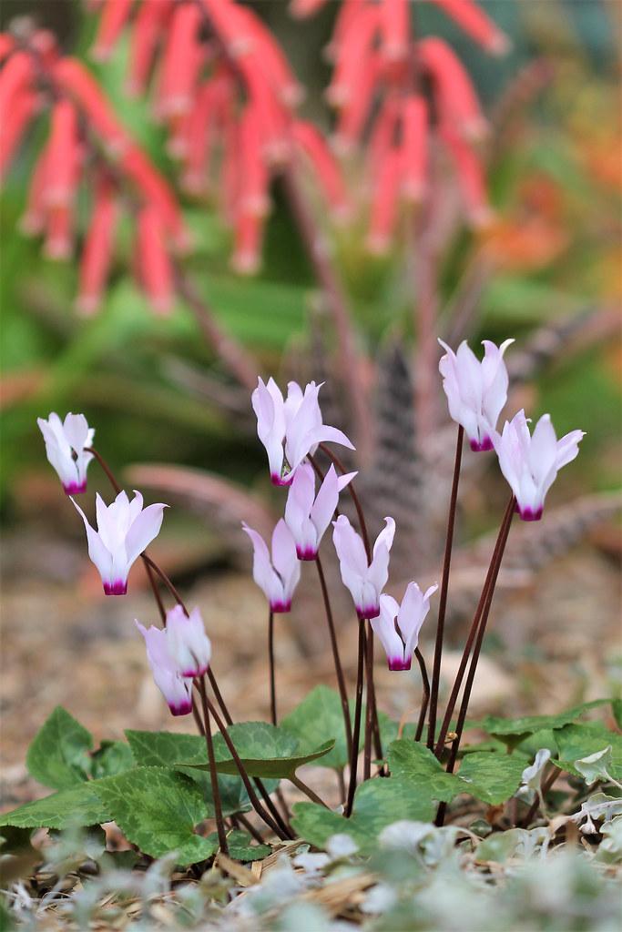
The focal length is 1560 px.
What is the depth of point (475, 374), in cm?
26.8
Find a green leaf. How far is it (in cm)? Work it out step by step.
Location: (256, 751)
Edges: (160, 733), (332, 747)
Size in pixels = √((332 − 160)² + (747 − 733)²) = 173 px
Real size ≈ 3.2 cm
Depth = focal length × real size ÷ size in pixels = 1560 × 3.2 ÷ 173 = 28.9 cm
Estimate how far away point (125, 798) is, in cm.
27.4
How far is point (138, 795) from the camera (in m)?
0.277
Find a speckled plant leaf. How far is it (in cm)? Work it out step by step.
Location: (364, 814)
Edges: (296, 830), (430, 797)
Size in pixels = √((430 − 296)² + (830 − 797)²) = 138 px
Real size ≈ 2.4 cm
Depth = focal length × real size ÷ size in pixels = 1560 × 2.4 ÷ 138 = 27.1 cm
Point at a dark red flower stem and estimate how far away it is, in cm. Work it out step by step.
Location: (372, 633)
Edges: (323, 443), (380, 757)
Size in pixels = √((380 − 323)² + (757 − 443)²) = 319 px
Real size ≈ 5.9 cm
Depth = focal length × real size ÷ size in pixels = 1560 × 5.9 ÷ 319 = 28.9 cm
